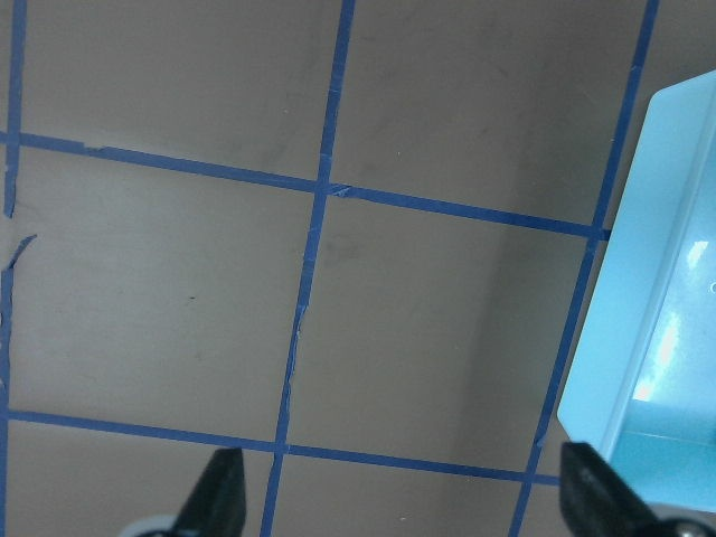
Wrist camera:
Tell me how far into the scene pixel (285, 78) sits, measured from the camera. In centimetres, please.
41.1 centimetres
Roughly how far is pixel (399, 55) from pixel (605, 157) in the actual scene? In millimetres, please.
192 millimetres
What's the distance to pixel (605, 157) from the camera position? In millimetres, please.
436 millimetres
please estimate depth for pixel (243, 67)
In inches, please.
16.0 inches
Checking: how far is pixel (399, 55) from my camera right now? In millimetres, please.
411 millimetres
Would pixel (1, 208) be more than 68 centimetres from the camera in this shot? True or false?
false
